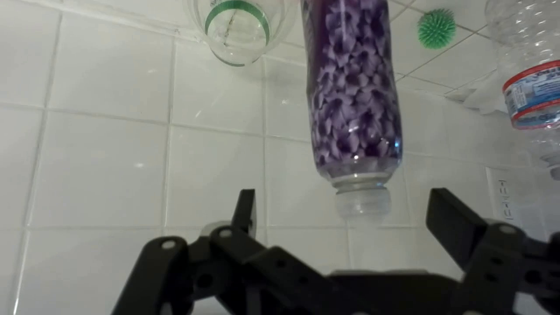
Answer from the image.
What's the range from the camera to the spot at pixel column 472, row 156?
550 mm.
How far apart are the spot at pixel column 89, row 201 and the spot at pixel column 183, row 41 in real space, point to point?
202 mm.
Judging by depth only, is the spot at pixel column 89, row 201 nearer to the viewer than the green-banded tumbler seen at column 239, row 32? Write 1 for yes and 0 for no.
1
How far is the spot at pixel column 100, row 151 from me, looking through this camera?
311 mm.
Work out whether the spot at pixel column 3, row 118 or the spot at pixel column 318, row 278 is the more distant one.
The spot at pixel column 3, row 118.
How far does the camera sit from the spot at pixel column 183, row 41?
373 mm.
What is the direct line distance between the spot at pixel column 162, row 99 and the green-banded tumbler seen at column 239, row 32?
115 mm.
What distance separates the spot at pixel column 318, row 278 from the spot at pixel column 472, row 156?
563 mm.
